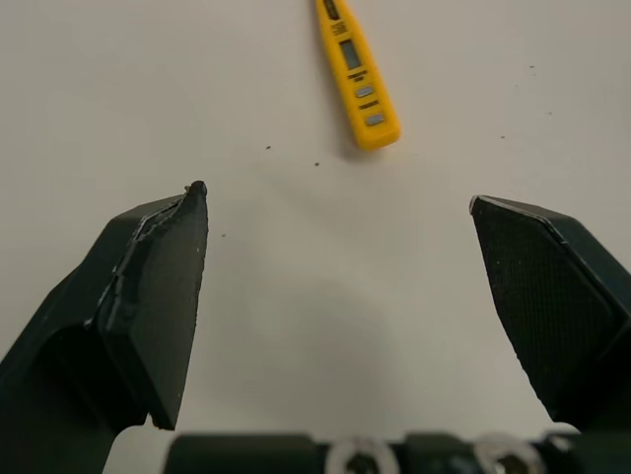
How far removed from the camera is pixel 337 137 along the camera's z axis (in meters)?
0.165

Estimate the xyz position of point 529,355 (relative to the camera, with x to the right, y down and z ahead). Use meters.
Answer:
(0.042, 0.023, 0.075)

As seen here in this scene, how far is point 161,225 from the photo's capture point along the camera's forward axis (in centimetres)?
6.9

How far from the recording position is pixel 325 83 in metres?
0.177

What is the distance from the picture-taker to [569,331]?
6.4 cm

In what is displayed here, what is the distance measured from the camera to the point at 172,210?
0.077 meters

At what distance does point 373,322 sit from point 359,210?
4.6 cm

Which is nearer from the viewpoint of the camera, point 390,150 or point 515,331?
point 515,331

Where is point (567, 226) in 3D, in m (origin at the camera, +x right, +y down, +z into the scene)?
(0.046, -0.002, 0.070)

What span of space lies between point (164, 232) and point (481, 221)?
0.073 m

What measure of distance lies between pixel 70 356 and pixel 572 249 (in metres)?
0.080

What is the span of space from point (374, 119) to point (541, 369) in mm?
119

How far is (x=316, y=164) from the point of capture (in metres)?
0.159

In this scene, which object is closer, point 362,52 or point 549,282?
point 549,282

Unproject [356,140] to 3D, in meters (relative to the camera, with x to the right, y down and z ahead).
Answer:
(0.017, -0.041, 0.166)

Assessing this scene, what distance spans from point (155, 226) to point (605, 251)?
0.253 feet

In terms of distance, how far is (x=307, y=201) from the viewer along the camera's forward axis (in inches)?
5.91

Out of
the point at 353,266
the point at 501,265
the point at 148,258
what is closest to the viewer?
the point at 148,258

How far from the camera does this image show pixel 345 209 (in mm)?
149

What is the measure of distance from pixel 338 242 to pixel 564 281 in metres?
0.085

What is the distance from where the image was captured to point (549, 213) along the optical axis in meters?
0.075

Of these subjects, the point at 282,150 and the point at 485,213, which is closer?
the point at 485,213

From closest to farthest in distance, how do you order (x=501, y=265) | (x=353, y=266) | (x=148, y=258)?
(x=148, y=258) → (x=501, y=265) → (x=353, y=266)
